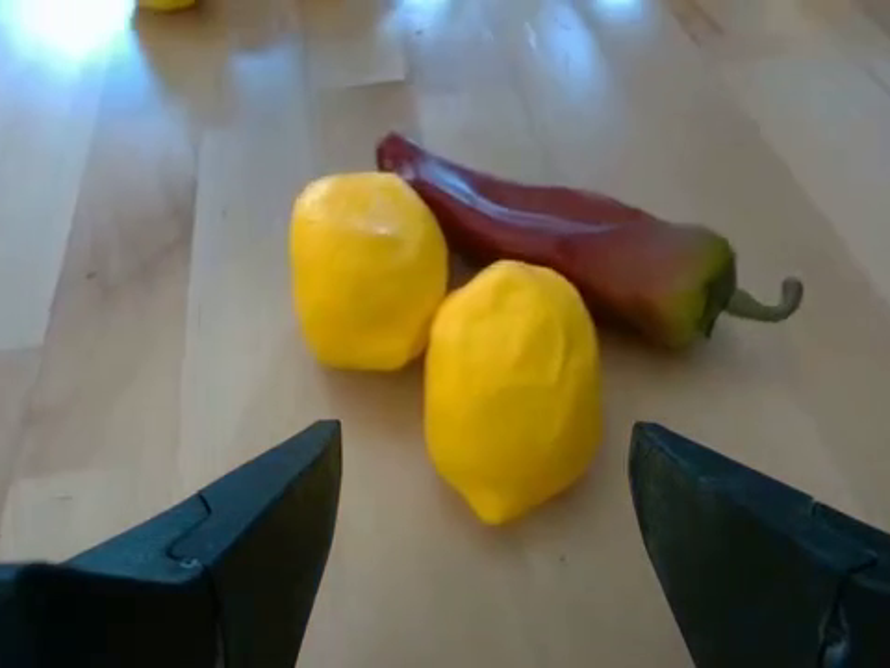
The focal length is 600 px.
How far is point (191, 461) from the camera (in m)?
0.17
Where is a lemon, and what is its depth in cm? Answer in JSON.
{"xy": [512, 379], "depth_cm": 14.0}
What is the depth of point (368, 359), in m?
0.17
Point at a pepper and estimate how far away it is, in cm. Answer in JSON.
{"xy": [648, 268], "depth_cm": 16.9}
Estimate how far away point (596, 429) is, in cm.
14.9
